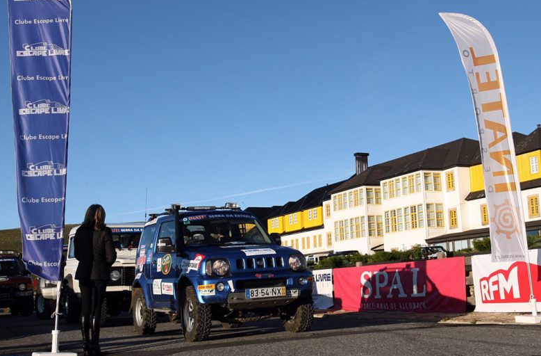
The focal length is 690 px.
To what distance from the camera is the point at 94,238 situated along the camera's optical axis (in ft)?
30.5

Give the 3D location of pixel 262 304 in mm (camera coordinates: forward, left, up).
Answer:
(10482, 114, -1925)

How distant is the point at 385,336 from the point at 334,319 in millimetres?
5339

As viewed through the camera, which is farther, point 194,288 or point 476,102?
point 476,102

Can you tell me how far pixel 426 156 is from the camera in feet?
228

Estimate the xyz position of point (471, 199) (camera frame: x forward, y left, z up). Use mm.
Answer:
(62984, -18619, -2027)

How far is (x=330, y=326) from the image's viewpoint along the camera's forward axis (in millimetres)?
12744

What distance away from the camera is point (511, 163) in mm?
13292

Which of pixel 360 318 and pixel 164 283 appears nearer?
pixel 164 283

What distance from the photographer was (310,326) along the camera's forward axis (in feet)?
36.5

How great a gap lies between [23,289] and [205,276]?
16507 millimetres

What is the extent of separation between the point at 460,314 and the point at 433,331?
15.9 feet

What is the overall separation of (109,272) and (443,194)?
198 ft

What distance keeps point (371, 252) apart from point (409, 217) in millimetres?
7563

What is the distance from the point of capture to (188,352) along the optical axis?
9151 millimetres

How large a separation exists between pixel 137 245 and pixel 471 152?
182ft

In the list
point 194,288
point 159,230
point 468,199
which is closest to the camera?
point 194,288

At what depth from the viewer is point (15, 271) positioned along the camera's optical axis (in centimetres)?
2518

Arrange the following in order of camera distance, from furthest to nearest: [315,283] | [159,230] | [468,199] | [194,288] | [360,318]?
[468,199]
[315,283]
[360,318]
[159,230]
[194,288]

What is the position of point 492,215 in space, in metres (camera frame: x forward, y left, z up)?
(13.48, -4.40, -0.75)

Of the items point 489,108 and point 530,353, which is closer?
point 530,353

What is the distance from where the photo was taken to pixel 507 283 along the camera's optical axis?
14.4 m

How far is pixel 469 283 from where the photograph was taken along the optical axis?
51.3ft
